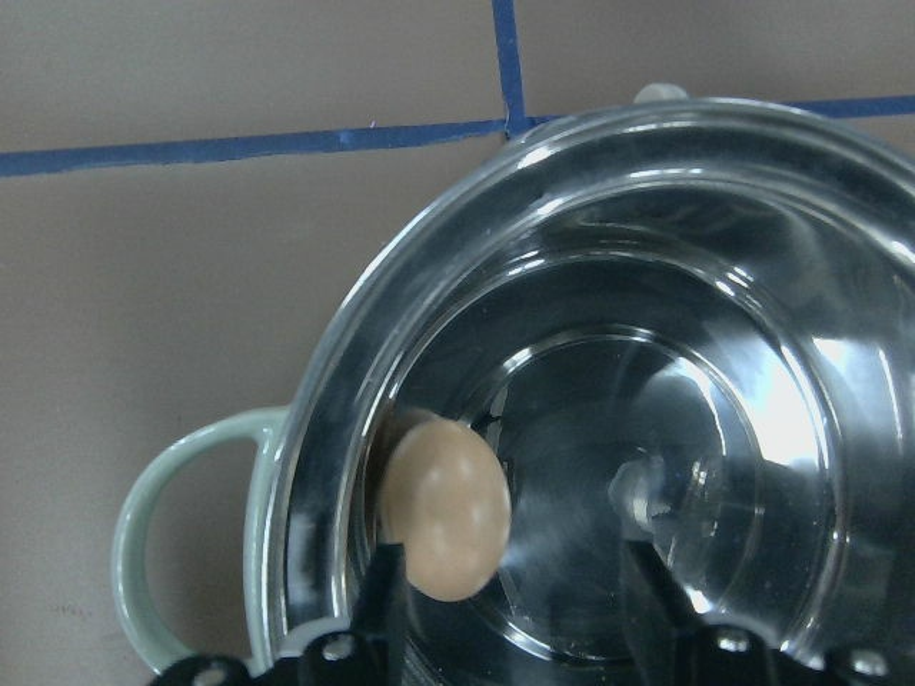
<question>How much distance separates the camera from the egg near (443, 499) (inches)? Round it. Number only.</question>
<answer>8</answer>
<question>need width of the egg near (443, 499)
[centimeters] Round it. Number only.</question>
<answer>4</answer>
